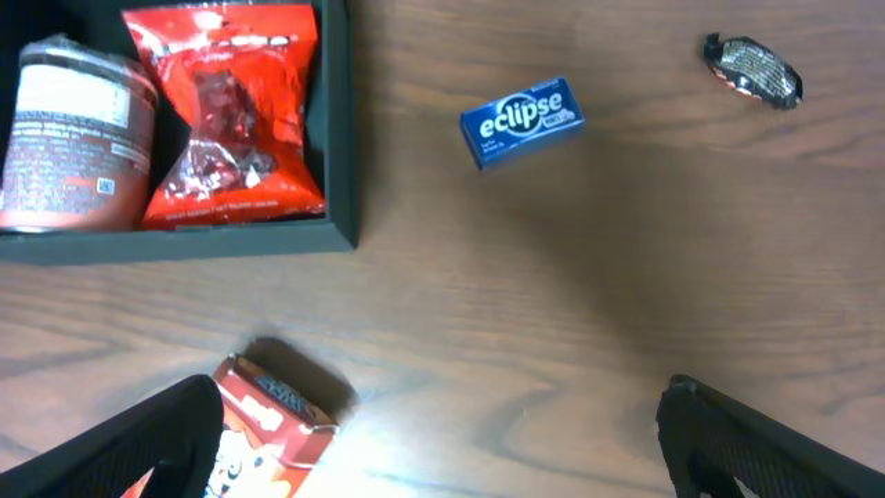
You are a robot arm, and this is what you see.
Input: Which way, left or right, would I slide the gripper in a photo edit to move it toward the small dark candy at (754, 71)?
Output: right
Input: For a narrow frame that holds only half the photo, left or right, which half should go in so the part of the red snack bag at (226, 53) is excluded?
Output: right
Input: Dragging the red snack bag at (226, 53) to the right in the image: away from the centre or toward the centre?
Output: toward the centre
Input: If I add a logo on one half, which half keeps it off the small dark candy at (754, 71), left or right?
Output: left
